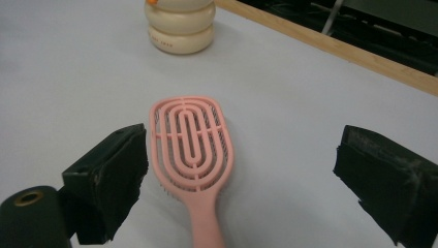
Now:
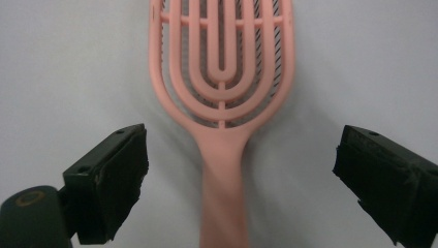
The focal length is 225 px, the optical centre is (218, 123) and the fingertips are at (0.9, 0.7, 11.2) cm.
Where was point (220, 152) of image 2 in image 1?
[201, 206]
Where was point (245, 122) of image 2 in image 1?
[212, 185]
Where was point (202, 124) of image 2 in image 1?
[186, 190]
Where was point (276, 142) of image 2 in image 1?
[238, 201]
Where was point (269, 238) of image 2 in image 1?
out of view
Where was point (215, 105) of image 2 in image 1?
[192, 178]
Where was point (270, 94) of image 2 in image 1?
[223, 166]
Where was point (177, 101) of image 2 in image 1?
[169, 179]
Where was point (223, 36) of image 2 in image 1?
[191, 141]
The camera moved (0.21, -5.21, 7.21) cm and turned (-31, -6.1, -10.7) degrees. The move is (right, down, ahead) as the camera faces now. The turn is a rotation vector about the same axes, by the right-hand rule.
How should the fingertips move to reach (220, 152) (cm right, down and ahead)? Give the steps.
Match in image 1: (201, 206)
Lens distortion: small
With the camera's turn undone = (201, 206) rotated by (31, 6.1, 10.7) degrees = (223, 79)
Parallax in y = 79 - 152 = -73 px
Pixels from centre = 79 - 123 = -44 px
Depth = (focal length * move down - pixels from centre * move ahead) / parallax = (225 * (-5.21) - (-44) * 7.21) / (-73) = (-1172.25 - (-317.24)) / (-73) = -855.01 / (-73) = 11.7 cm
Right of the camera = (x - centre x) * depth / focal length = (220 - 218) * 11.7 / 225 = 0.1 cm
Down from the camera = (y - centre y) * depth / focal length = (152 - 123) * 11.7 / 225 = 1.5 cm
Offset = (right, down, depth) - fingertips = (0.1, 1.5, 11.7) - (0.9, 0.7, 11.2) = (-0.8, 0.8, 0.5) cm
Would the fingertips close on that exact spot? yes
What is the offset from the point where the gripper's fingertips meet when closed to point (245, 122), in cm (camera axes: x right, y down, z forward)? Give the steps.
Match in image 1: (212, 185)
Lens distortion: small
With the camera's turn undone = (212, 185) rotated by (31, 6.1, 10.7) degrees = (237, 61)
Parallax in y = 61 - 122 = -61 px
Pixels from centre = 61 - 123 = -62 px
Depth = (focal length * move down - pixels from centre * move ahead) / parallax = (225 * (-5.21) - (-62) * 7.21) / (-61) = (-1172.25 - (-447.02)) / (-61) = -725.23 / (-61) = 11.9 cm
Right of the camera = (x - centre x) * depth / focal length = (245 - 218) * 11.9 / 225 = 1.4 cm
Down from the camera = (y - centre y) * depth / focal length = (122 - 123) * 11.9 / 225 = -0.1 cm
Offset = (right, down, depth) - fingertips = (1.4, -0.1, 11.9) - (0.9, 0.7, 11.2) = (0.5, -0.8, 0.7) cm
Would the fingertips close on that exact spot? maybe
